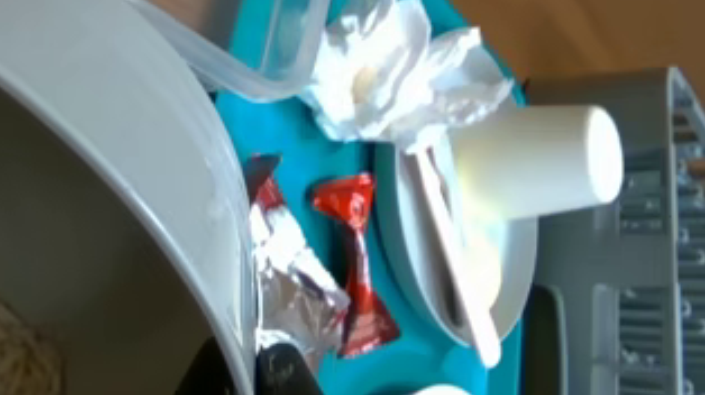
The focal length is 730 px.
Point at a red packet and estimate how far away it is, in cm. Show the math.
Pixel: (344, 194)
Opposite edges: (341, 180), (371, 348)
Size in pixels = sqrt((371 - 341)^2 + (348 - 180)^2) = 171 px
Physical size ≈ 8.2 cm
Depth = focal length * physical size / size in pixels = 730 * 8.2 / 171 = 35.0 cm
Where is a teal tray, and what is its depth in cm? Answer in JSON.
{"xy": [423, 360], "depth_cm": 40.6}
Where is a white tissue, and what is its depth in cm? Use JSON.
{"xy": [389, 93], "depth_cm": 33.2}
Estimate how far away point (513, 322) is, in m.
0.450
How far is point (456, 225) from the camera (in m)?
0.414
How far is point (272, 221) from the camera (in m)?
0.315
